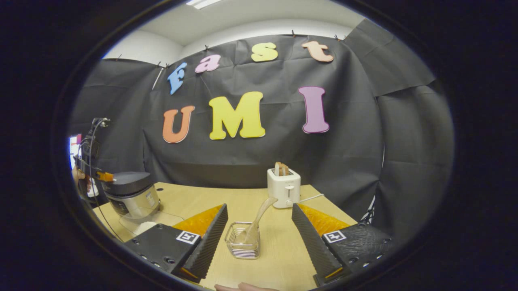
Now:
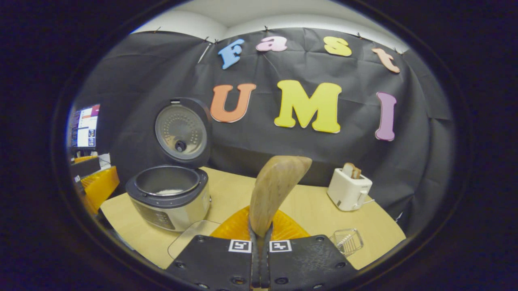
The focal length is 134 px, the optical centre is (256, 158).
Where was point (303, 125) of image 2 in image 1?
[232, 135]
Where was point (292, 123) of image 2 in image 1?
[223, 134]
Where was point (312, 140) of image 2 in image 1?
[242, 147]
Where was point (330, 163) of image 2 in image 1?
[263, 165]
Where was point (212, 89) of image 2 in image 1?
[163, 114]
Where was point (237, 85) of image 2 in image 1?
[181, 109]
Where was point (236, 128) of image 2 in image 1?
[182, 146]
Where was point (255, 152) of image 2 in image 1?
[201, 165]
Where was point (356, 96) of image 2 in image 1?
[280, 97]
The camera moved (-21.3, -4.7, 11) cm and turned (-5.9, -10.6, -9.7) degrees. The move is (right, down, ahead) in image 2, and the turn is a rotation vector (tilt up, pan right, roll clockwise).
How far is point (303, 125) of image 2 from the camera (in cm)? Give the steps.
In image 1: (232, 135)
Lens distortion: too large to triangulate
Depth ≈ 65.7 cm
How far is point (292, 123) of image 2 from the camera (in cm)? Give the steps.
In image 1: (223, 134)
Lens distortion: too large to triangulate
Depth ≈ 68.1 cm
